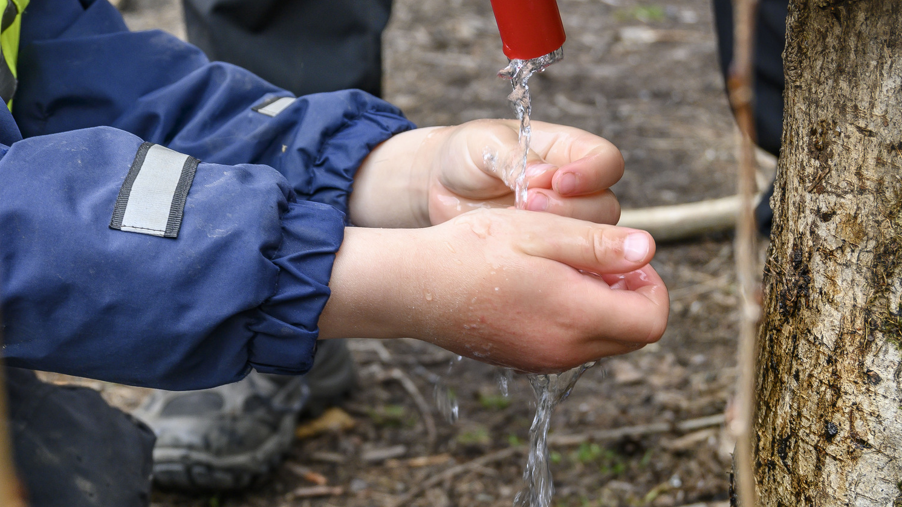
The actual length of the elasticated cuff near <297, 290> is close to 62 mm.
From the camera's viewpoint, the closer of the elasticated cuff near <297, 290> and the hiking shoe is the elasticated cuff.
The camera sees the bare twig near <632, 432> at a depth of 788 mm.
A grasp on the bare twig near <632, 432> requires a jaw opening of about 7 mm.
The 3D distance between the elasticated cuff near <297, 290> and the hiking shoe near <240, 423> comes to 331 mm.
